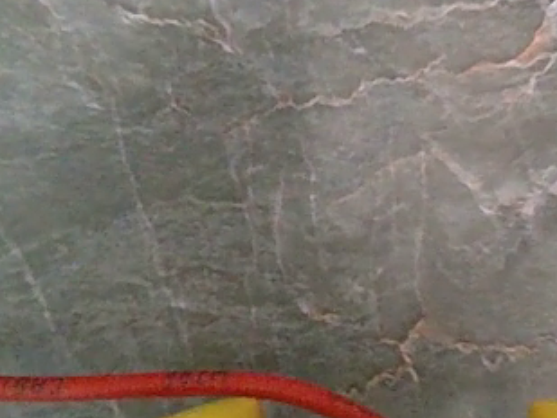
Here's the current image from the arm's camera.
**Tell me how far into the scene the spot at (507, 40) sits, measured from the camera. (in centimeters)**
10.5

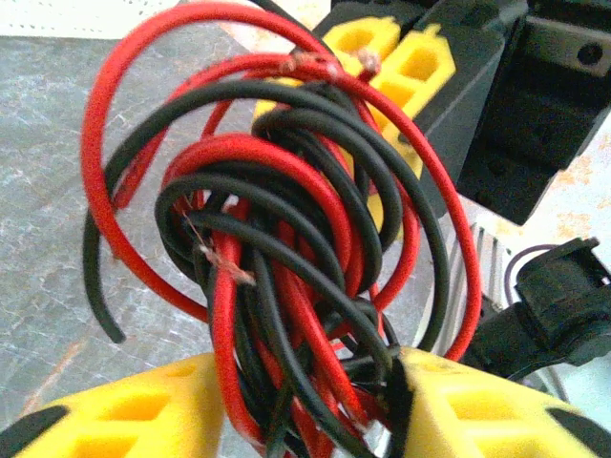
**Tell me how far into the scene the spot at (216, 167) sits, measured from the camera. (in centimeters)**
6.7

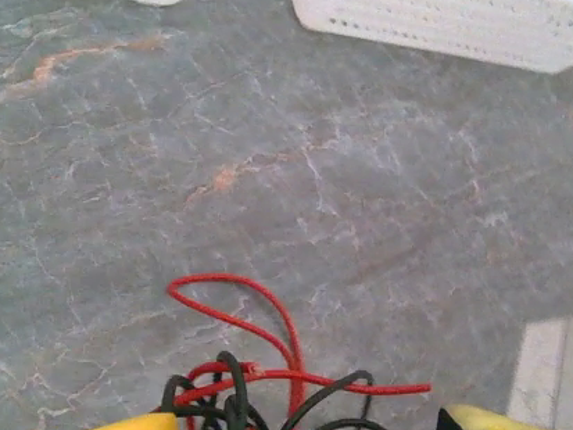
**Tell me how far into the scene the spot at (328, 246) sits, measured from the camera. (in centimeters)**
32.4

